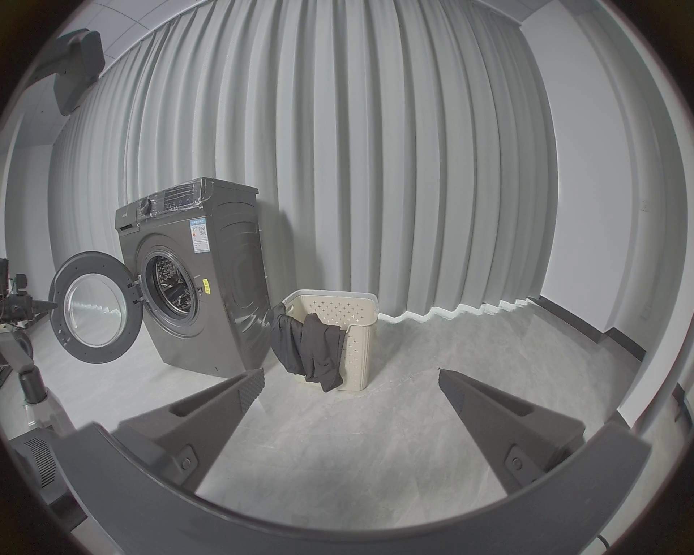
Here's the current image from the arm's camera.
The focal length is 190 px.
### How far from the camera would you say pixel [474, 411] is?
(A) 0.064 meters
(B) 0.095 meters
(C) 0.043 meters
A

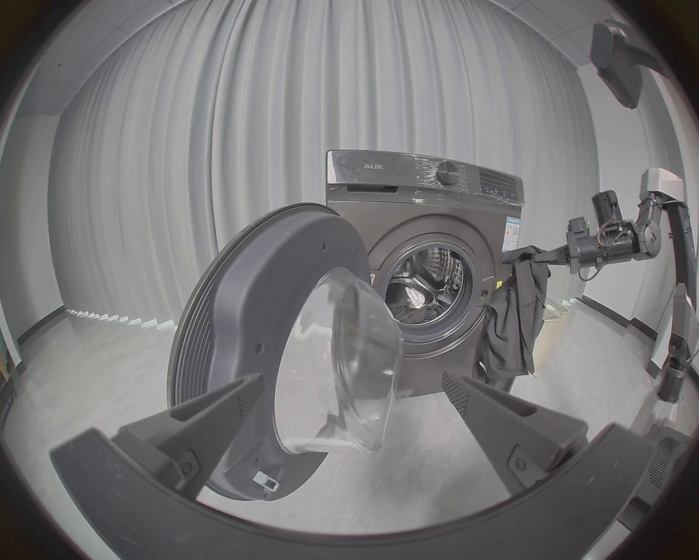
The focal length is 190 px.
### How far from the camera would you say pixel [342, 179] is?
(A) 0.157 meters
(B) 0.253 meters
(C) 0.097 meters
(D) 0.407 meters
D

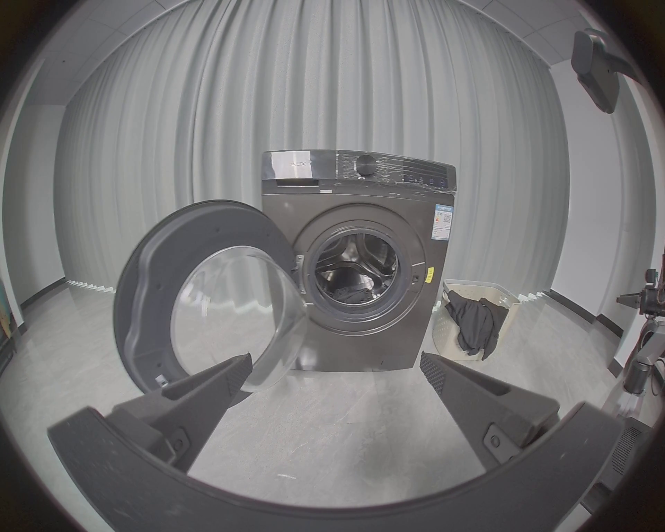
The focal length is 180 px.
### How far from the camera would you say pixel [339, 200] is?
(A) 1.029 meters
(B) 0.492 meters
B

